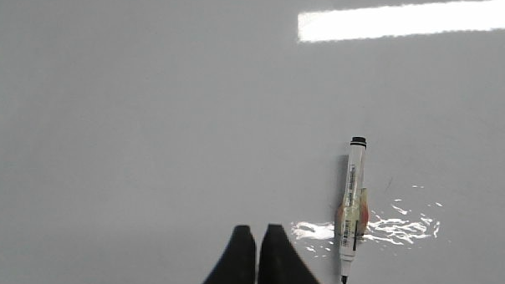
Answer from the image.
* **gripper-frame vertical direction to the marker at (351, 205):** down
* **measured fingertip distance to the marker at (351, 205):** 284 millimetres
